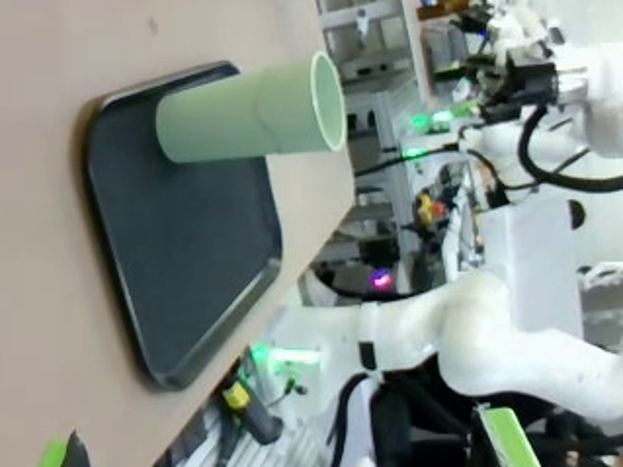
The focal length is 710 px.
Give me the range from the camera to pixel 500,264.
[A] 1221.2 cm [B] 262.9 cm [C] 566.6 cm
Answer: B
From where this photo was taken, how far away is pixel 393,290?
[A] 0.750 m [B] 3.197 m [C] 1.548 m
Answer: B
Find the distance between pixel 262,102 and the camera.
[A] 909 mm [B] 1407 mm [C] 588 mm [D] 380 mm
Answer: C
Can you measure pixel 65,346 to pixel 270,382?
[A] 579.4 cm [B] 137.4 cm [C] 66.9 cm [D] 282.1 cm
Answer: C
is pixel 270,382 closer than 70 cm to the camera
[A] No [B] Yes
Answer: A
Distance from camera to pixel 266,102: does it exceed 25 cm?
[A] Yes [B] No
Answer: A
